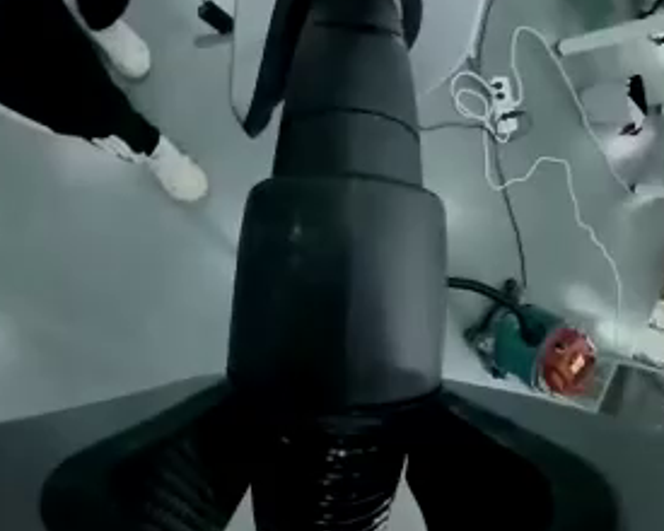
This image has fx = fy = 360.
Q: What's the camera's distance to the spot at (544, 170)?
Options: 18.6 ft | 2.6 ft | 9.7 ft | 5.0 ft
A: 5.0 ft
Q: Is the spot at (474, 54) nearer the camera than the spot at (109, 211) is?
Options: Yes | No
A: No
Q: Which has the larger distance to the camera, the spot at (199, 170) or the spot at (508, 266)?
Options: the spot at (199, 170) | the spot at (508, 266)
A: the spot at (508, 266)
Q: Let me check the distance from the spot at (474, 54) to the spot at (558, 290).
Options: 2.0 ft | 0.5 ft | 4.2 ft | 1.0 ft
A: 4.2 ft
